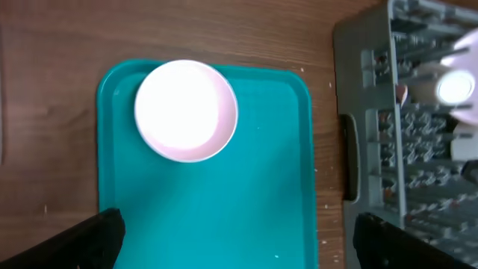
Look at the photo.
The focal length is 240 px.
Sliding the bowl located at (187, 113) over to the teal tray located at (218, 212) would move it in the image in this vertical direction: down.
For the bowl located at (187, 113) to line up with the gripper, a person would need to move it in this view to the right.
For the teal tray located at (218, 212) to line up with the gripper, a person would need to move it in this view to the right.
